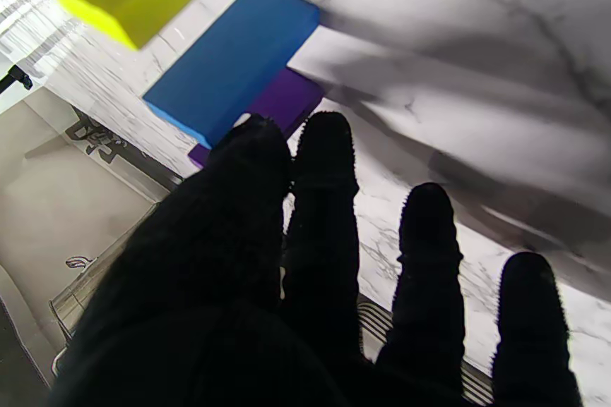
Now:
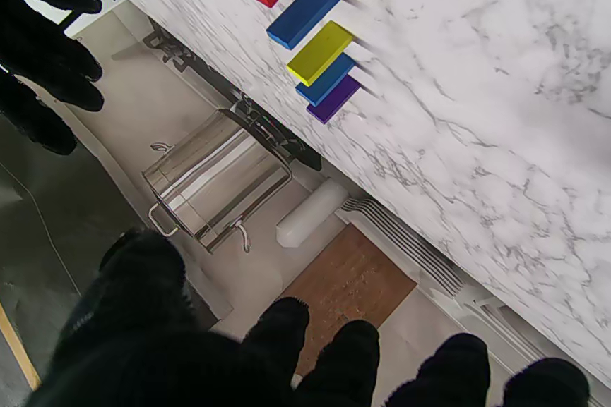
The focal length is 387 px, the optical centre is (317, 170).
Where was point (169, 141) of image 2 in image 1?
[90, 253]
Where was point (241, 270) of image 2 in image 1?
out of view
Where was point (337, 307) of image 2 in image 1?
out of view
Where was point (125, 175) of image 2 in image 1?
[27, 308]
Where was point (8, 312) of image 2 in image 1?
out of view
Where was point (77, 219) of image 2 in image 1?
out of view
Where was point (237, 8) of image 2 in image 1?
hidden
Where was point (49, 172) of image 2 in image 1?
out of view
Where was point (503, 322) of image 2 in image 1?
out of view
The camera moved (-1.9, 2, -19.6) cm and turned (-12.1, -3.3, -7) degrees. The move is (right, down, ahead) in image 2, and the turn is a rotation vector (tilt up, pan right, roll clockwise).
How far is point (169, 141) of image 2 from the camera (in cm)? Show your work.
In image 1: (90, 253)
Lens distortion: small
With the camera's turn undone = (90, 253) rotated by (12.1, 3.3, 7) degrees = (119, 143)
Shift in x = 119 - 169 = -50 px
Pixels from centre = 119 - 317 = -198 px
Depth = (focal length * move right - pixels from centre * move ahead) / shift = (387 * (-1.9) - (-198) * (-19.6)) / (-50) = (-735.3 - 3880.8) / (-50) = -4616.1 / (-50) = 92.3 cm
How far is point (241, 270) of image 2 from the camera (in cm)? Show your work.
In image 1: out of view, so can't triangulate
Estimated depth ~ 74.4 cm
